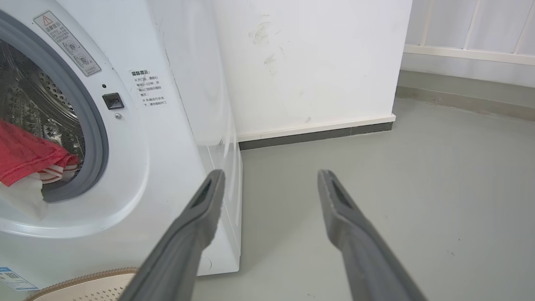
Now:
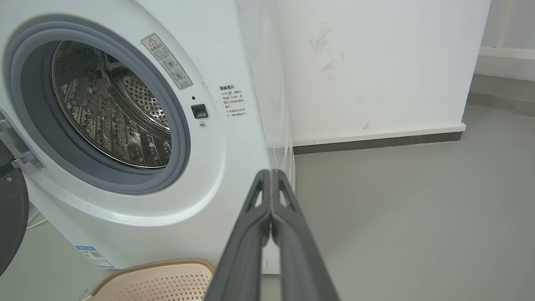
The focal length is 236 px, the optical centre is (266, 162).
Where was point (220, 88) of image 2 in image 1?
[133, 73]
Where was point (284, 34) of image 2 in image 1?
[221, 25]
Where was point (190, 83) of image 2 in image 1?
[98, 69]
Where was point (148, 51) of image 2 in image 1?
[43, 32]
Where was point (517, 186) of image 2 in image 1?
[439, 169]
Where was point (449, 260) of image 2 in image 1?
[384, 239]
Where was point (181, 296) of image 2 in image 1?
out of view
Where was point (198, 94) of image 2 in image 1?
[109, 81]
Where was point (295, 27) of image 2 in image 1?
[232, 19]
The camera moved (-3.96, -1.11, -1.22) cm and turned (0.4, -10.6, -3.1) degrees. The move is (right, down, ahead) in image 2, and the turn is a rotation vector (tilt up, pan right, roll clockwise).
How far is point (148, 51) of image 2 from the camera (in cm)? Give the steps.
In image 1: (43, 32)
Lens distortion: too large to triangulate
Depth ≈ 33.1 cm
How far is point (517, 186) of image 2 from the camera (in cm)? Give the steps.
In image 1: (439, 169)
Lens distortion: too large to triangulate
Depth ≈ 69.9 cm
